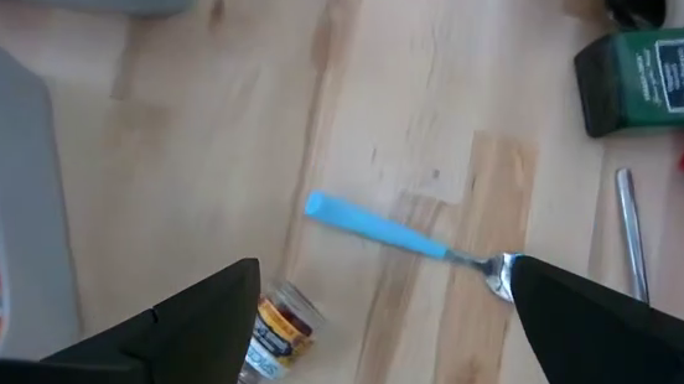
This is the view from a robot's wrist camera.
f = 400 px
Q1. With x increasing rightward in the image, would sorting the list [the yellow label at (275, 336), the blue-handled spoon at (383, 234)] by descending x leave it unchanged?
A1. No

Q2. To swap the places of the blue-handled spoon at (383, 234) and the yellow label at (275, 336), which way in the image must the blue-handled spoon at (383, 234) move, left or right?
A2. Left

